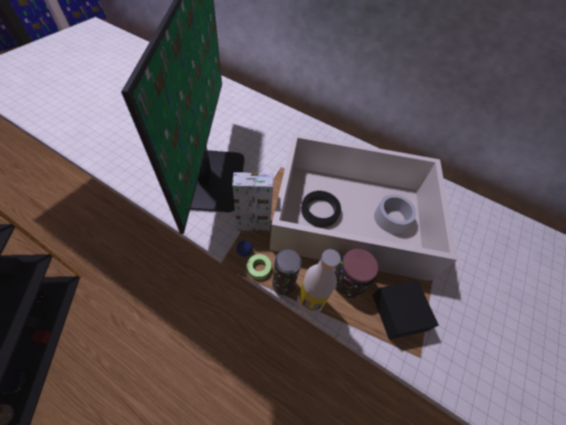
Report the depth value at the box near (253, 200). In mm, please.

The depth is 662 millimetres.

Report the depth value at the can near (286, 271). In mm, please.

The depth is 572 millimetres.

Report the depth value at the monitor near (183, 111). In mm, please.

The depth is 539 millimetres.

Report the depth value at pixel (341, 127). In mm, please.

The depth is 1081 millimetres.

